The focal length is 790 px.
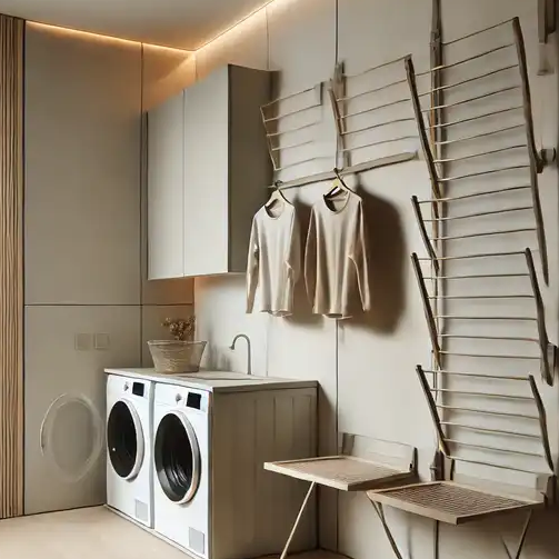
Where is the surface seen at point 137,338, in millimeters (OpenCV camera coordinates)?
(-876, 363, 4867)

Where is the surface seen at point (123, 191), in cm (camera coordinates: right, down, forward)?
(-95, -54, 486)

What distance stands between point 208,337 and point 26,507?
4.67ft

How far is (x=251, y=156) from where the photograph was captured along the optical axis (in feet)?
13.7

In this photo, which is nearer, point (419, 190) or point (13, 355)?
point (419, 190)

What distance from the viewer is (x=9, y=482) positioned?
14.4 ft

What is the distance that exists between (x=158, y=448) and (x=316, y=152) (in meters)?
1.69

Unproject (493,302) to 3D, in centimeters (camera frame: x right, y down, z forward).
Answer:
(80, 9, 299)

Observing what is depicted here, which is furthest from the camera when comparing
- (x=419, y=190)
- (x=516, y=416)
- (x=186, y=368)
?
(x=186, y=368)

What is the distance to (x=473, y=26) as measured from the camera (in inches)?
122

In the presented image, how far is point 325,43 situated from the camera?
153 inches

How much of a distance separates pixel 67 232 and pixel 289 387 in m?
1.75

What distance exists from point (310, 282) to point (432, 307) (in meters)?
0.73

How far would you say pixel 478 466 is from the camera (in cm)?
303

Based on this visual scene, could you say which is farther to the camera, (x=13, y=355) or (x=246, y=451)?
(x=13, y=355)

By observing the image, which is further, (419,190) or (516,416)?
(419,190)

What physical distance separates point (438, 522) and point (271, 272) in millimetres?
1421

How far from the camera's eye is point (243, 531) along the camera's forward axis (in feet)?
11.8

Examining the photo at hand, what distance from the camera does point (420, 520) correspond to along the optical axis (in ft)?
10.7

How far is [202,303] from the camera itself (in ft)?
16.2

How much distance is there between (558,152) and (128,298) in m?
2.86

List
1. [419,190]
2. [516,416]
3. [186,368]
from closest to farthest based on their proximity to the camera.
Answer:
[516,416] < [419,190] < [186,368]

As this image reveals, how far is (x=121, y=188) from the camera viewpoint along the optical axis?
4857 millimetres
